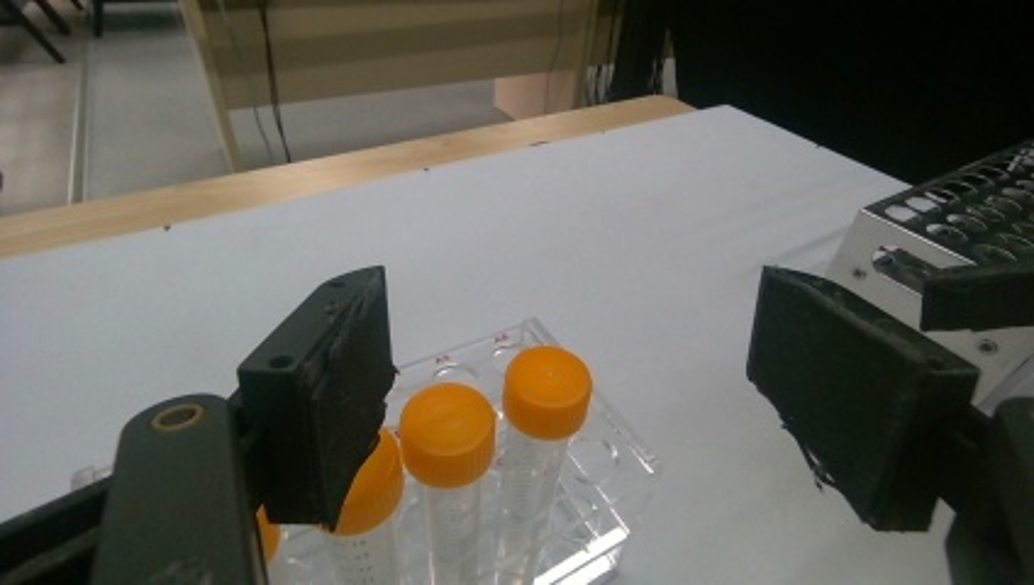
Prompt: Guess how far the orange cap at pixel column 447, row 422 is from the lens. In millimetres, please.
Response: 113 millimetres

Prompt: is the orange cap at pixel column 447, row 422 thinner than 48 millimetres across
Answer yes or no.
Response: Yes

